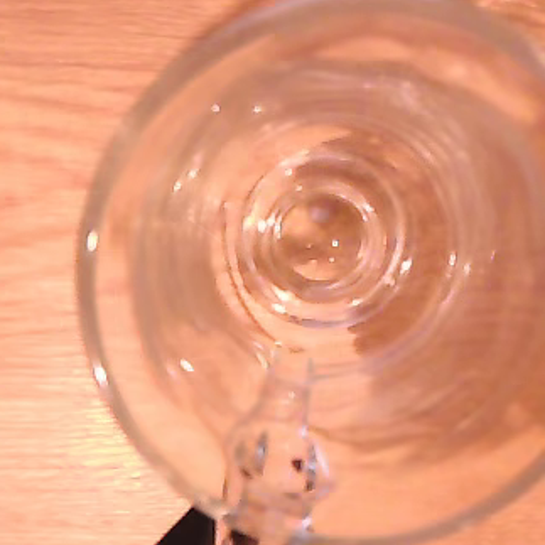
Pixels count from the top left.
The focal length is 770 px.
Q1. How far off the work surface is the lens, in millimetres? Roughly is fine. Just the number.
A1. 205

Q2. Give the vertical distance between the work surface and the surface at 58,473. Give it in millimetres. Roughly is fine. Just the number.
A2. 0

